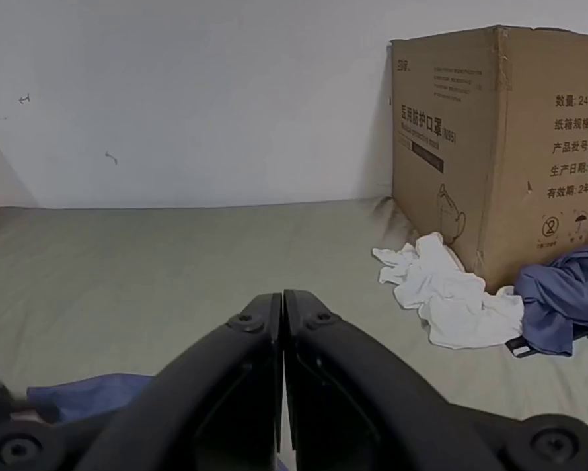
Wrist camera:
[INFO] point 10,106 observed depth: 1.03m
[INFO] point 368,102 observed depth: 1.08m
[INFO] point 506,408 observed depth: 0.44m
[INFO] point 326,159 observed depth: 1.16m
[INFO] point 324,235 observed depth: 0.96m
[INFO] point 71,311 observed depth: 0.66m
